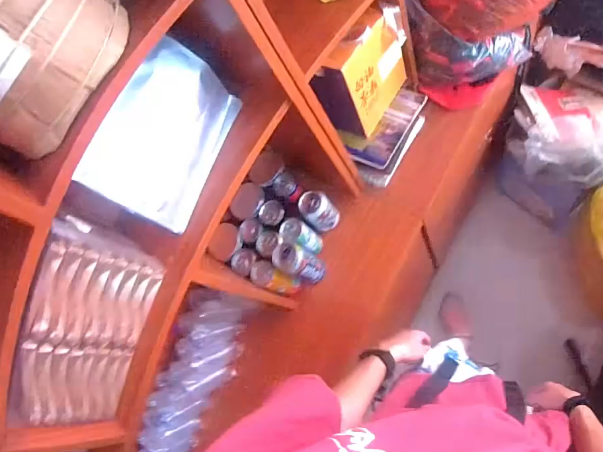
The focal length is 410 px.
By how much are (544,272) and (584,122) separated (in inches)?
43.90

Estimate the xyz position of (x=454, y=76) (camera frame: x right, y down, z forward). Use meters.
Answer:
(0.349, -0.372, 0.889)

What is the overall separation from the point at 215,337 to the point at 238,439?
0.610 meters

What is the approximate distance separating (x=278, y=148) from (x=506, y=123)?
785 mm

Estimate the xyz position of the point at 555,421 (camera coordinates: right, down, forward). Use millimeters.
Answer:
(393, 326, 507)

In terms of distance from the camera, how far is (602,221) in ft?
3.182

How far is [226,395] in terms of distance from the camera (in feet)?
3.073

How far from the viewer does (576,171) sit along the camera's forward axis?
0.983 metres

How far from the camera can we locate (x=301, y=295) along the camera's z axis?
3.141 ft

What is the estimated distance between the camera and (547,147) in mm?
1008

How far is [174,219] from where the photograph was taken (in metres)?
0.591

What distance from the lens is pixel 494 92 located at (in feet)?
3.121

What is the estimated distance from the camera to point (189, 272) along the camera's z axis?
58.9cm

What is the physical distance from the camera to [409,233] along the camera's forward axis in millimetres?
909

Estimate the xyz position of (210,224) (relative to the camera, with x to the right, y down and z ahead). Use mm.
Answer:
(-140, -3, 605)

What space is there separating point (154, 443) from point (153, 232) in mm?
639
